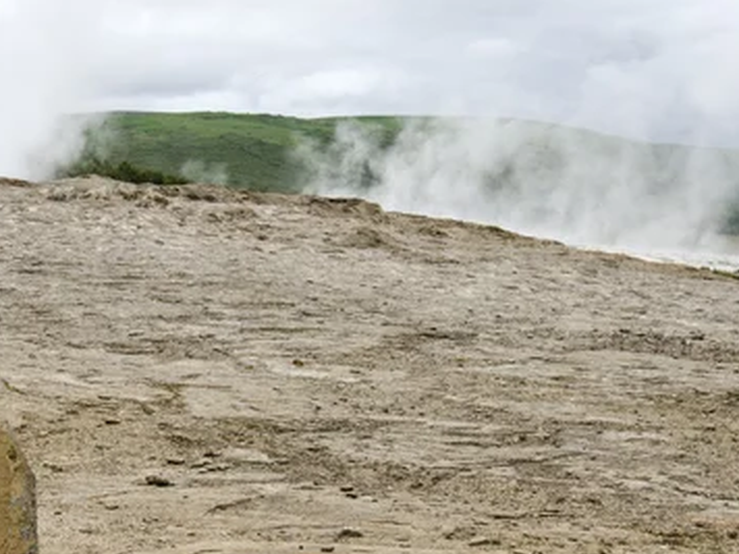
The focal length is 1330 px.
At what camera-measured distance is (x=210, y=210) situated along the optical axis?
942 inches

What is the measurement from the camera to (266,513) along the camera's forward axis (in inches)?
364

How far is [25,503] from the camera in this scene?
712cm

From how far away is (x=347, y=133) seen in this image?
3149 inches

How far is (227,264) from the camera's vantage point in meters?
20.3

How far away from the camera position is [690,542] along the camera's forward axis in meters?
8.90

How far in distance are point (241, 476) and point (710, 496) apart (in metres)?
3.67

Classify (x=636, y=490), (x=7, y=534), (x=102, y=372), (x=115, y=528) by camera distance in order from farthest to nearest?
1. (x=102, y=372)
2. (x=636, y=490)
3. (x=115, y=528)
4. (x=7, y=534)

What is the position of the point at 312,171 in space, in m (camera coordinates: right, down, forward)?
(-2.62, -4.85, 61.13)

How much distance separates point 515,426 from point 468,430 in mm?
509

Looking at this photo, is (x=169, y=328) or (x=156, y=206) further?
(x=156, y=206)

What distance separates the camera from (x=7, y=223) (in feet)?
69.9

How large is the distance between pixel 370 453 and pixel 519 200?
3570cm

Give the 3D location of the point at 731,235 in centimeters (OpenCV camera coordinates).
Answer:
(1387, -158, 5152)

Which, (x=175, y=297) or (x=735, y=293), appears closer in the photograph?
(x=175, y=297)

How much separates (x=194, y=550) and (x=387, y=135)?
6624cm

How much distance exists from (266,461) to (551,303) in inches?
375

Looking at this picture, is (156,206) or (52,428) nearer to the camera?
(52,428)

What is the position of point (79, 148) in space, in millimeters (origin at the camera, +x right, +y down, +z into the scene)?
(-8505, -3780, 38977)

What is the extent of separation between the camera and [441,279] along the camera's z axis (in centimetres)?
2109

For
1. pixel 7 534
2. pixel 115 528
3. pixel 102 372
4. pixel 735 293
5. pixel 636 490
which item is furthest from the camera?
pixel 735 293

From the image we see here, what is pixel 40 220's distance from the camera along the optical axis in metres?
21.7

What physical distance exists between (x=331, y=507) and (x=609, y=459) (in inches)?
120
